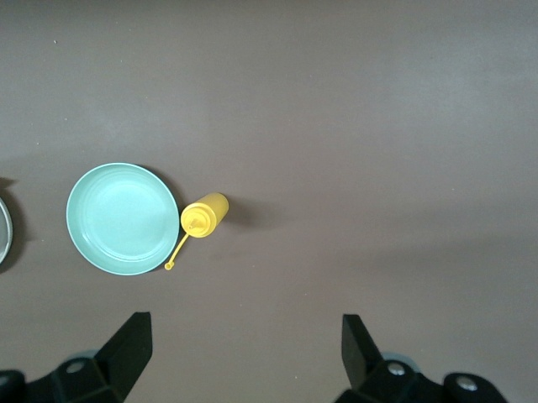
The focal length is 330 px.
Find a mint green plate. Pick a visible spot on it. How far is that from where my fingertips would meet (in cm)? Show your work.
Where the fingertips would meet: at (249, 321), depth ≈ 16.4 cm
Mint green plate: at (122, 214), depth ≈ 57.5 cm
Forward = object depth - fingertip depth = 57.5 - 16.4 = 41.1 cm
Right of the fingertips ≈ -25.3 cm
Down from the fingertips ≈ -3.9 cm
Total distance = √(forward² + right² + down²) = √(41.1² + (-25.3)² + (-3.9)²) = 48.4 cm
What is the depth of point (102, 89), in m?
0.546
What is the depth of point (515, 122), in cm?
53.0
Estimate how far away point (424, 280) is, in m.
0.579
